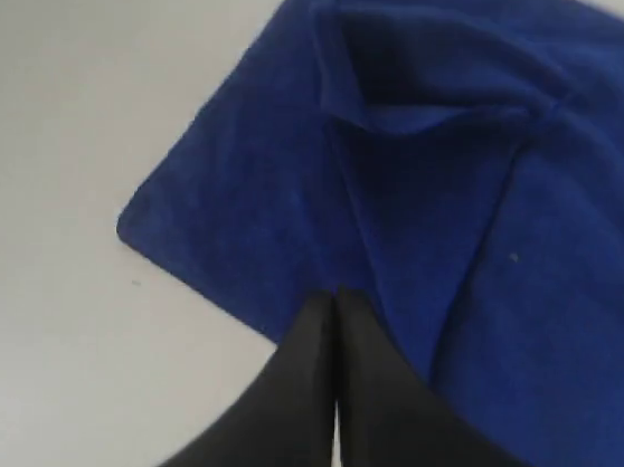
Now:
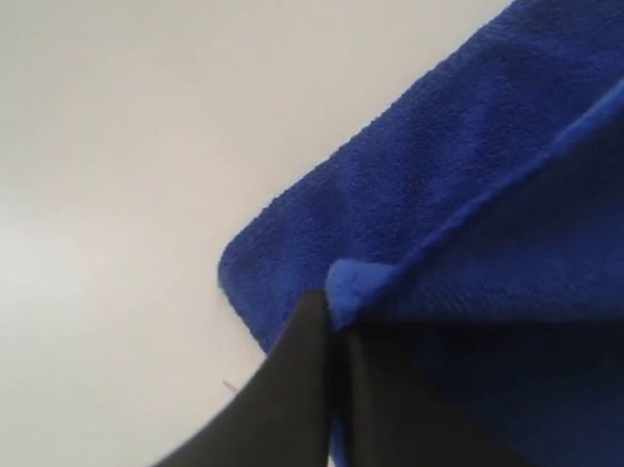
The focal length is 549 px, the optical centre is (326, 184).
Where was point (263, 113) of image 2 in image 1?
[118, 147]
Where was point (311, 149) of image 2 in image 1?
[148, 158]
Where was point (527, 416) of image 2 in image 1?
[272, 243]
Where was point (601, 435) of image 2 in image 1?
[304, 241]
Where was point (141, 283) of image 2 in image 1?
[65, 255]
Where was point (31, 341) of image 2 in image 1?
[1, 309]
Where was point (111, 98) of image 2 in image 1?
[22, 162]
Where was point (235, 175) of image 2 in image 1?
[109, 183]
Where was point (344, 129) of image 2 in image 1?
[164, 144]
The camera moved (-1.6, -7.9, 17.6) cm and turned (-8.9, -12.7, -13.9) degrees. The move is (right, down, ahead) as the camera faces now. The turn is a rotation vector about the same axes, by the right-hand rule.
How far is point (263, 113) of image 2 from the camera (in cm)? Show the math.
Match in image 1: (118, 147)
Lens distortion: small
Corrected for the turn = (118, 147) rotated by (8.9, 12.7, 13.9) degrees = (268, 31)
Disparity in y = 31 - 113 = -82 px
Pixels from centre = 31 - 184 = -153 px
Depth = (focal length · move down - pixels from centre · move ahead) / disparity = (549 · (-7.9) - (-153) · 17.6) / (-82) = (-4337.1 - (-2692.8)) / (-82) = -1644.3 / (-82) = 20.1 cm
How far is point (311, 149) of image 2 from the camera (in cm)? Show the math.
Match in image 1: (148, 158)
Lens distortion: small
Corrected for the turn = (148, 158) rotated by (8.9, 12.7, 13.9) degrees = (293, 48)
Disparity in y = 48 - 149 = -101 px
Pixels from centre = 48 - 184 = -136 px
Depth = (focal length · move down - pixels from centre · move ahead) / disparity = (549 · (-7.9) - (-136) · 17.6) / (-101) = (-4337.1 - (-2393.6)) / (-101) = -1943.5 / (-101) = 19.2 cm
